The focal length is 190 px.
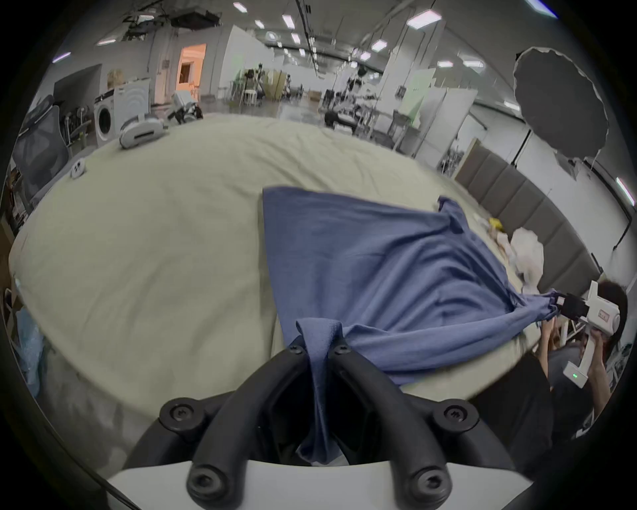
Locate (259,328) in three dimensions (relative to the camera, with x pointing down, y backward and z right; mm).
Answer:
(69, -163, -56)

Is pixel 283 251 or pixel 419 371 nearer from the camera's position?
pixel 419 371

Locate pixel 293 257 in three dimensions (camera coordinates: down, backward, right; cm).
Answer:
(0.2, -21.0, -2.8)

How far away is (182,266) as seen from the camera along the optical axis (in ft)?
0.58

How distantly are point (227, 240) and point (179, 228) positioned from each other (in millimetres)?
75

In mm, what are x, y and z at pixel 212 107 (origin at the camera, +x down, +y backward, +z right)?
(-3891, -3400, -2793)

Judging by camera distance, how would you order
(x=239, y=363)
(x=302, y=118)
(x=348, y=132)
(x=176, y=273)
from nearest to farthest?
(x=239, y=363), (x=176, y=273), (x=348, y=132), (x=302, y=118)

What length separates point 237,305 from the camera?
17.1 cm

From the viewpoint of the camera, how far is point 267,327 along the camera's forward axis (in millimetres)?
166

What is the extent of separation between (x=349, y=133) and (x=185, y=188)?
3.47 m

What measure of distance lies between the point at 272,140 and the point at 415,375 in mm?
662

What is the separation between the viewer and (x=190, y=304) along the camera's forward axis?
15.4 centimetres

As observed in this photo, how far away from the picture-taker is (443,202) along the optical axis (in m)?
0.49

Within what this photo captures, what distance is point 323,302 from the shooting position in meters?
0.18

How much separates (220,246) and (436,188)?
2.771 ft

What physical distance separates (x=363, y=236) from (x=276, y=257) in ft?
0.41

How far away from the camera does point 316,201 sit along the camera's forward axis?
0.29 meters

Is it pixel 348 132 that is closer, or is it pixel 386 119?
pixel 348 132

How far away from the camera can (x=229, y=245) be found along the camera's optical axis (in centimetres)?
21.5

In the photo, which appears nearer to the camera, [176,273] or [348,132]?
[176,273]

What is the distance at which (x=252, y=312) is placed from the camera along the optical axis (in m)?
0.17

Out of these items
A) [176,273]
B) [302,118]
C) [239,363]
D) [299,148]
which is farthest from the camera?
[302,118]

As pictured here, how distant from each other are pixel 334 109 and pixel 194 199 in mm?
4170
